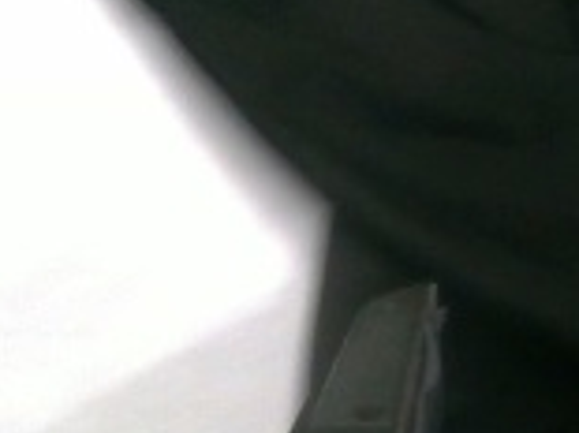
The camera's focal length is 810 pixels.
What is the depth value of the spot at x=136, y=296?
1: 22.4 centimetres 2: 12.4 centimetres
2
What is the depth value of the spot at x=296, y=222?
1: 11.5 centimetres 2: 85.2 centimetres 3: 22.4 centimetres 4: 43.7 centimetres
1
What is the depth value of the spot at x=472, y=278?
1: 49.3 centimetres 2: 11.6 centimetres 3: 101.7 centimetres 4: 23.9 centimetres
2
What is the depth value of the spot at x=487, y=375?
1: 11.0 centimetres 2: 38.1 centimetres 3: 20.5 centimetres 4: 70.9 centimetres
1
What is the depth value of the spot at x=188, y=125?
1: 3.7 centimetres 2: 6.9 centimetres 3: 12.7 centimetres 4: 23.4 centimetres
3
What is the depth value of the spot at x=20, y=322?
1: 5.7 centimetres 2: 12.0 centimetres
2
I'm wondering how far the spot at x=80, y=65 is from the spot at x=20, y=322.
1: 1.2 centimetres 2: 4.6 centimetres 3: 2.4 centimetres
2
